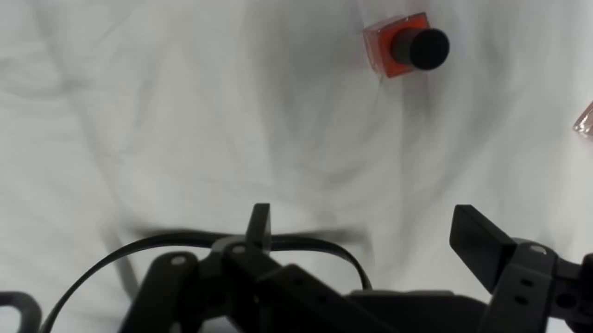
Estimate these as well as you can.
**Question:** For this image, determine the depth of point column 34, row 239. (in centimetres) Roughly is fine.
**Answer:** 28

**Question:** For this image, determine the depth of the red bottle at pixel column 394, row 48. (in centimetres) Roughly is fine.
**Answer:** 17

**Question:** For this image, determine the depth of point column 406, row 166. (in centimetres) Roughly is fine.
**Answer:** 25

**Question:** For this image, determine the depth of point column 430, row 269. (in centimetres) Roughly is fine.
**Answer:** 28

